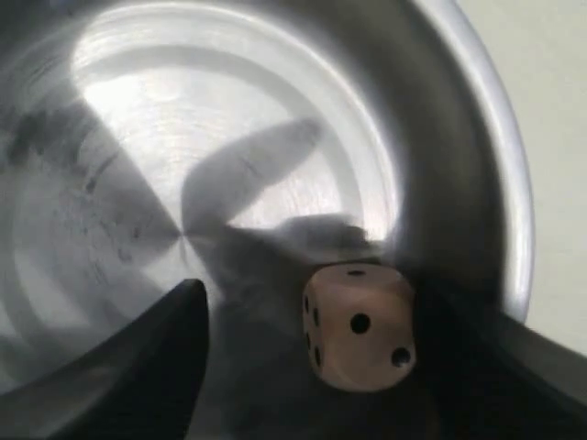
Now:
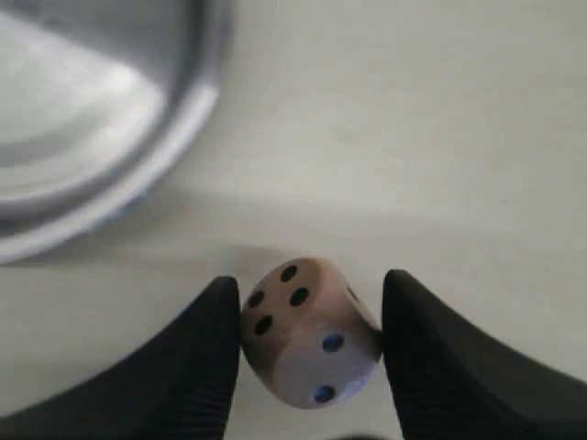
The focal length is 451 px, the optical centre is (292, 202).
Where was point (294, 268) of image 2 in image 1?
moved
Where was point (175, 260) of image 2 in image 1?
out of view
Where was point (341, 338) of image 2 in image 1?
on the gripper
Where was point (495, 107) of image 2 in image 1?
out of view
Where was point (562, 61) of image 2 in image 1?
out of view
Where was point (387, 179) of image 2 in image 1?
out of view
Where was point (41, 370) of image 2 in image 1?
out of view
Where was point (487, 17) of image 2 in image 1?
out of view
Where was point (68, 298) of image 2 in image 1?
out of view
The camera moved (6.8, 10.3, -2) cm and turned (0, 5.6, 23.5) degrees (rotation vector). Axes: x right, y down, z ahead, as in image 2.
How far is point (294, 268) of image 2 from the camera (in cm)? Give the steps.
Match in image 1: it moved, so can't triangulate
Depth ≈ 12.0 cm
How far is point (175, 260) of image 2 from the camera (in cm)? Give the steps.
Match in image 1: out of view, so can't triangulate
Depth ≈ 18.0 cm
